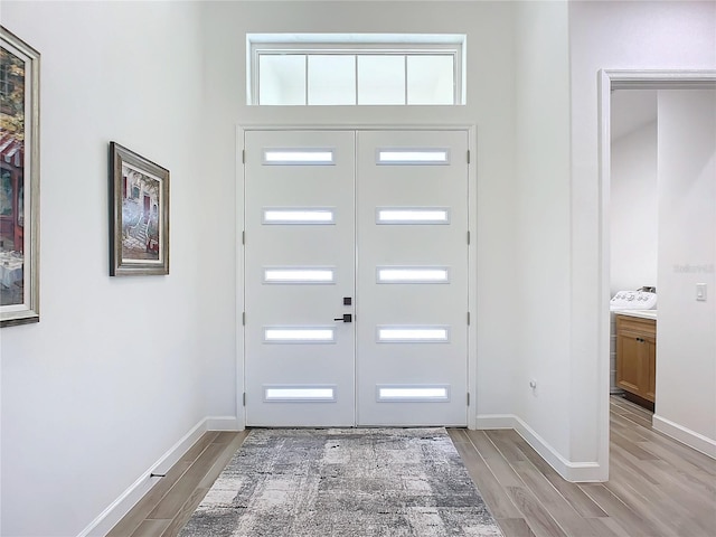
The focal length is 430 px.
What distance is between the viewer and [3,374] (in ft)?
5.04

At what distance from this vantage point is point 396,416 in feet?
11.6

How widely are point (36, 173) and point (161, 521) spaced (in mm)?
1809

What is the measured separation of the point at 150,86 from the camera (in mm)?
2648

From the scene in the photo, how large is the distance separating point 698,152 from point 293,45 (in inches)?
129

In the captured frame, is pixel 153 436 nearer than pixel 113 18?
No

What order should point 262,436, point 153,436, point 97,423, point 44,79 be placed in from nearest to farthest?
point 44,79
point 97,423
point 153,436
point 262,436

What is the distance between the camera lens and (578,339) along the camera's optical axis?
2.64 meters

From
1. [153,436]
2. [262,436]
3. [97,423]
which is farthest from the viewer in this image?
[262,436]

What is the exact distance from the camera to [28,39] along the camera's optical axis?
1.66m

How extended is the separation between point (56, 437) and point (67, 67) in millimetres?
1605

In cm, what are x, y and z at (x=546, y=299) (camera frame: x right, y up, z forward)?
(132, -22, 300)

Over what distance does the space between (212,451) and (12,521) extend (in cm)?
163

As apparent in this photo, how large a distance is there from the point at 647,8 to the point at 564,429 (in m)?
2.68

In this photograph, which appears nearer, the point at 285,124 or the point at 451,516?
the point at 451,516

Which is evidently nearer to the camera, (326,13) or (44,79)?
(44,79)

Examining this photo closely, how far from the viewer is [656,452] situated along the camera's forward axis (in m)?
3.06

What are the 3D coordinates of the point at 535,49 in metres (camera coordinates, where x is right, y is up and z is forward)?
(1.31, 1.61, 3.15)

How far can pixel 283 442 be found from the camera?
3.26 metres

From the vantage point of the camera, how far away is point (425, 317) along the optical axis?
355 cm

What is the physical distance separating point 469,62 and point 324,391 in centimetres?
298

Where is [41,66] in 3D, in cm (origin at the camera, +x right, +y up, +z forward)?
(-128, 82, 173)

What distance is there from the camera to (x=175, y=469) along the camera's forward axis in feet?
9.34
